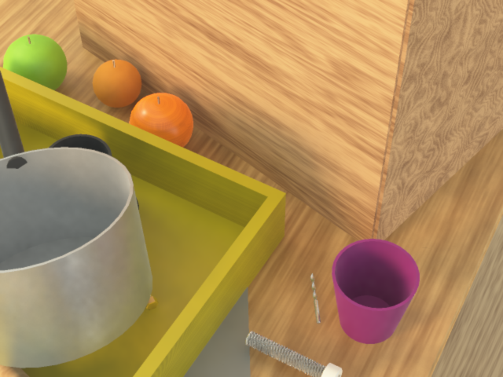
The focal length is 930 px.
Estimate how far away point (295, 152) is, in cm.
101.9
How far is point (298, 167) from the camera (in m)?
1.03
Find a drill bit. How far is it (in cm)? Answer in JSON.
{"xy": [315, 301], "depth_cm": 97.7}
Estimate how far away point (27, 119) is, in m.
1.14
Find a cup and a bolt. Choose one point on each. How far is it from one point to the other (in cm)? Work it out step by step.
Cup: pixel (373, 287), depth: about 97.2 cm
Bolt: pixel (291, 356), depth: about 91.5 cm
Offset in the image plane: about 10.8 cm
Depth offset = 97.2 - 91.5 = 5.7 cm
Straight-line distance = sqrt(offset in the image plane^2 + depth offset^2) = sqrt(10.8^2 + 5.7^2) = 12.2 cm
